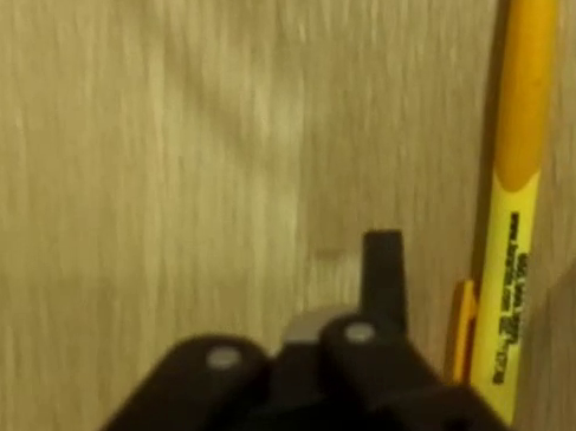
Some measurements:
Give me the range from the camera to point [226, 213]. Report lengths in centimetres.
19.7
Give me the range from the camera to point [431, 15]. Report lengths in centimetres.
18.2
Give me the range from the camera to point [561, 404]. Report lengths in centimetres.
20.5
